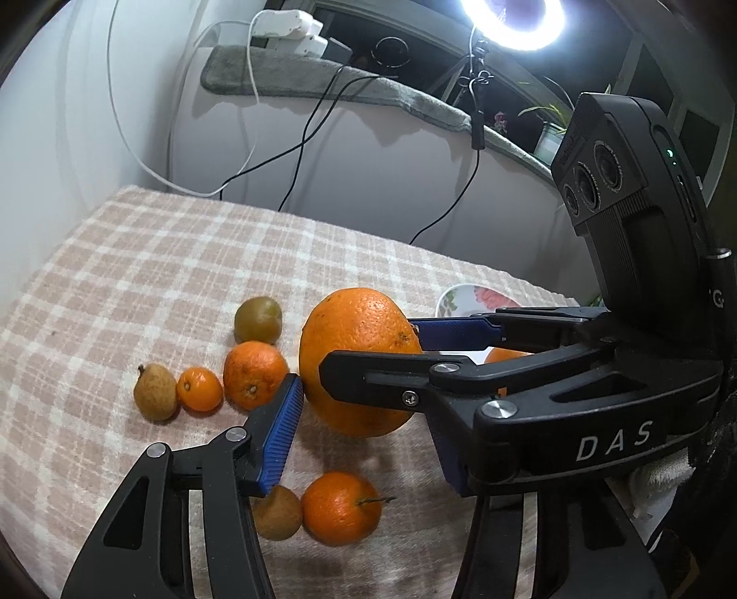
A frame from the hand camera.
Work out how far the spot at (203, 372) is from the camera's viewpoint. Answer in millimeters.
about 130 mm
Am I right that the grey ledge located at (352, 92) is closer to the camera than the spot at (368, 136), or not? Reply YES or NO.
YES
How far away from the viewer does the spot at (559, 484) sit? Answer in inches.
about 1.6 in
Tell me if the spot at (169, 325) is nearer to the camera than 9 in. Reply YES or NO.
YES
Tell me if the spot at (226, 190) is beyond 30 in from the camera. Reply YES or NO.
NO
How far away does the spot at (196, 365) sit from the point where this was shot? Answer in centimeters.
about 15.2 cm
